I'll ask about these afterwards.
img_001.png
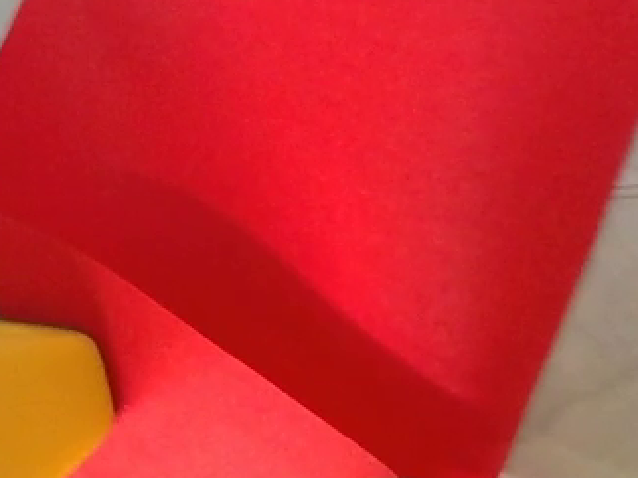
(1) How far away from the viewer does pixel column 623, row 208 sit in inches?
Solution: 3.2 in
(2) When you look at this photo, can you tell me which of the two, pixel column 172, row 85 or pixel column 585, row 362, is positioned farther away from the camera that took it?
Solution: Pixel column 172, row 85
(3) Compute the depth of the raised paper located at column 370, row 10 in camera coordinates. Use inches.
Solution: 3.7 in
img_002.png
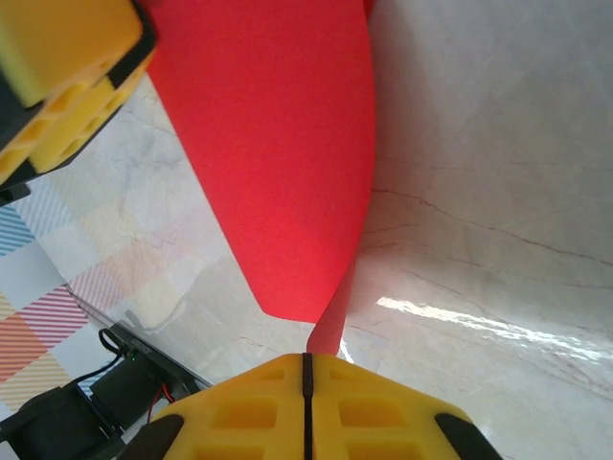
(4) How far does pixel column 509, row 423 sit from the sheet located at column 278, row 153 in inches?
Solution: 4.1 in
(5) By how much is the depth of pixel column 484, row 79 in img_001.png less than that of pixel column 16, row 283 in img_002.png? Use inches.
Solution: 19.7 in
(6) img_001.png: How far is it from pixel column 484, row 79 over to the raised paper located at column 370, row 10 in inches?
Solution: 0.7 in
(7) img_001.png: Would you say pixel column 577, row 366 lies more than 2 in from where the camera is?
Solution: Yes
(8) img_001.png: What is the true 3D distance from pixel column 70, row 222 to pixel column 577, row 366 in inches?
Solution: 3.5 in
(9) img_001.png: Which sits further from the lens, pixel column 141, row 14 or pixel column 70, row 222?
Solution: Pixel column 70, row 222
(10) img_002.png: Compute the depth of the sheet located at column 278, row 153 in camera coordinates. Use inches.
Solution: 4.3 in
